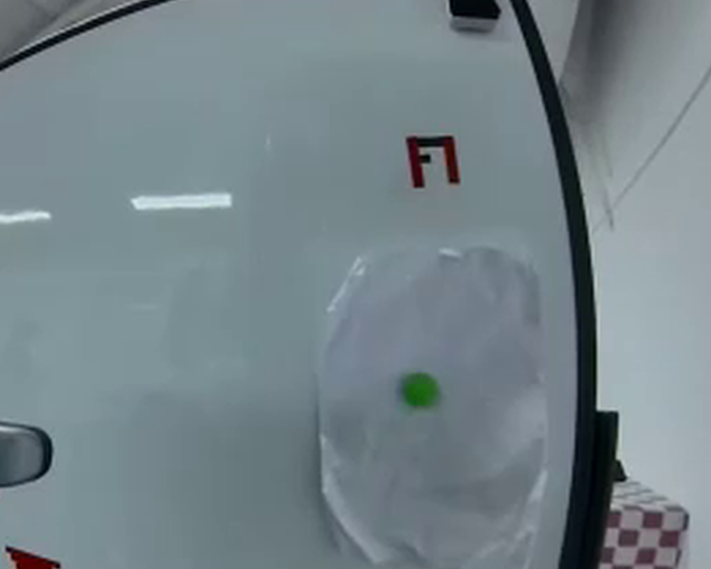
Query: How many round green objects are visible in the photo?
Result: Only one
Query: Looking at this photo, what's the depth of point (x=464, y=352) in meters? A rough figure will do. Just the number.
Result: 0.40
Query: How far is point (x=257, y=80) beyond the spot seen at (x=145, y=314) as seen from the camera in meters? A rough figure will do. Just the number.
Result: 0.07
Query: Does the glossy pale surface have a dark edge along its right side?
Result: Yes, a dark edge runs along its right side.
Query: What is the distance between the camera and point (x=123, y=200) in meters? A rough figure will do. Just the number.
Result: 0.45
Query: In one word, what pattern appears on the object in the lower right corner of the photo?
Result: Checkered
